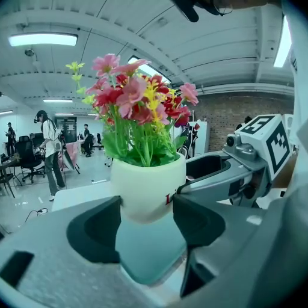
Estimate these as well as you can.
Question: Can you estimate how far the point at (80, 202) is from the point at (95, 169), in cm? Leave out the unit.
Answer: 262.0

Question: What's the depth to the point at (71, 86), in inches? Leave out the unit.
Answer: 80.3

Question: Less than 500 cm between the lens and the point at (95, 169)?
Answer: yes

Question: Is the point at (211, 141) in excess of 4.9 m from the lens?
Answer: no

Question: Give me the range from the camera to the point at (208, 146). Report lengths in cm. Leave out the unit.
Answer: 263.8

